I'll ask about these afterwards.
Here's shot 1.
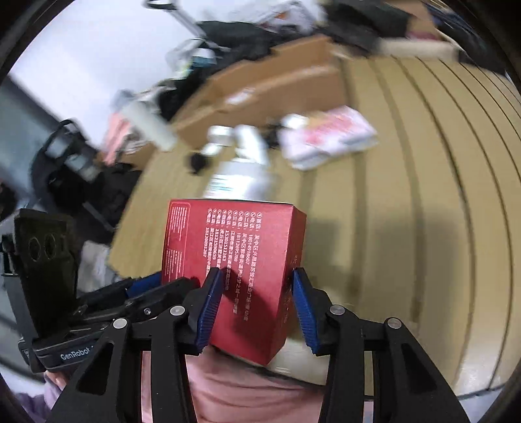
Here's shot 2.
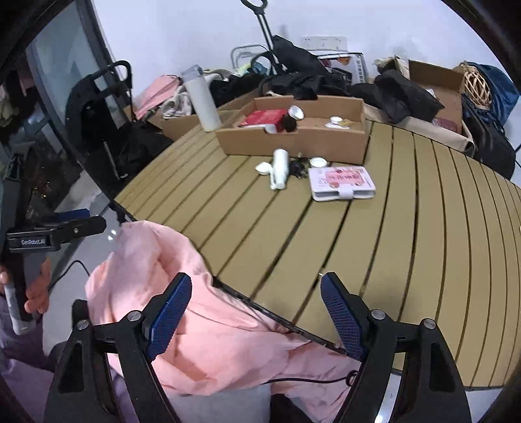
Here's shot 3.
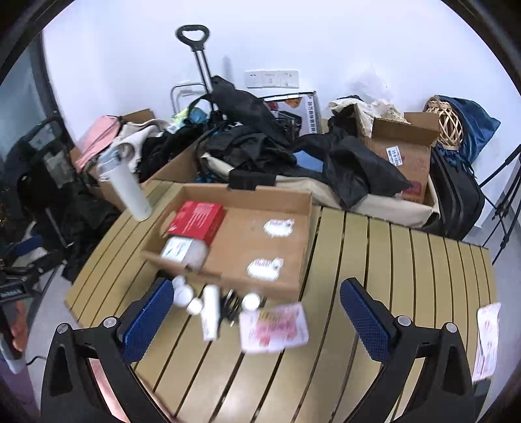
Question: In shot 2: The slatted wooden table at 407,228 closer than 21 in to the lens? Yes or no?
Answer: yes

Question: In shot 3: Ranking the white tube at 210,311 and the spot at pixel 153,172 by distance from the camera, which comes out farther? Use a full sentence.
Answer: Of the white tube at 210,311 and the spot at pixel 153,172, the camera is farther from the spot at pixel 153,172.

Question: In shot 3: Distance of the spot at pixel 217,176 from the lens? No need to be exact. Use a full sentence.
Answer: The spot at pixel 217,176 lies at roughly 26 in from the camera.

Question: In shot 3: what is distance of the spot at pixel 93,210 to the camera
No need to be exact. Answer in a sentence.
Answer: The camera's distance to the spot at pixel 93,210 comes out to 26 in.

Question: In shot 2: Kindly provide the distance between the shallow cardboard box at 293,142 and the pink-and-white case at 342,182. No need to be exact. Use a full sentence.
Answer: The shallow cardboard box at 293,142 and the pink-and-white case at 342,182 sit about 5 in from each other.

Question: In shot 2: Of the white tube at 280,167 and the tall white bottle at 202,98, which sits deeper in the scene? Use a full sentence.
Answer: Out of the white tube at 280,167 and the tall white bottle at 202,98, the one further from the camera is the tall white bottle.

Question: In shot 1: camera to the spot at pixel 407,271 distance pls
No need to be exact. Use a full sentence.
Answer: From the lens, the spot at pixel 407,271 is about 5 in away.

